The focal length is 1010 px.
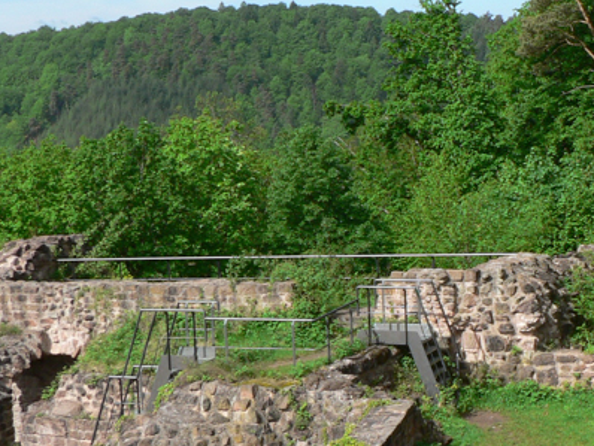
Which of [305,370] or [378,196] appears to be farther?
[378,196]

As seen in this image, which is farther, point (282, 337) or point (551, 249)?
point (551, 249)

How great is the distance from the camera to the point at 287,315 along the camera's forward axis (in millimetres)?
16733

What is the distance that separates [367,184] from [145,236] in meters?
14.2

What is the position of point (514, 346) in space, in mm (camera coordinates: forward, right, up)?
(14873, 3247, -1854)

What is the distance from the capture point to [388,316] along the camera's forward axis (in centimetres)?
1537

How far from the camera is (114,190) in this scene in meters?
25.9

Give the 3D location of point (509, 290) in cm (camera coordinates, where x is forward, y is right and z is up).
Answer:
(1522, 325, -102)

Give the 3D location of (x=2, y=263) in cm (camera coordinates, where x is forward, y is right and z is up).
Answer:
(2020, -562, -79)

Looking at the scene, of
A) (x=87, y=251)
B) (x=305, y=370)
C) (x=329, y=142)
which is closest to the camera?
(x=305, y=370)

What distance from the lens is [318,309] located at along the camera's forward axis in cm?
1654

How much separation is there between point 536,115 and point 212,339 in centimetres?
2387

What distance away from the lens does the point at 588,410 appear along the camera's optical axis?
44.5ft

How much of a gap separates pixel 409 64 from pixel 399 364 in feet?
89.6

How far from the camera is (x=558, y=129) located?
35.6m

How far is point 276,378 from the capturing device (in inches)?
481

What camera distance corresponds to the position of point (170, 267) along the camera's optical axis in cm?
2468

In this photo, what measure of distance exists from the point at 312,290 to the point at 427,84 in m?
23.3

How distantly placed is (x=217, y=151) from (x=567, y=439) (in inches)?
967

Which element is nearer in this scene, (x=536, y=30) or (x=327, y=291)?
(x=327, y=291)

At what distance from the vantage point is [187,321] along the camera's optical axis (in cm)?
1644

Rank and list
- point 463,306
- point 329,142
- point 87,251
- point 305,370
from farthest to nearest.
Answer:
point 329,142
point 87,251
point 463,306
point 305,370

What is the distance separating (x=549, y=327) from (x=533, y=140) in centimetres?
2262
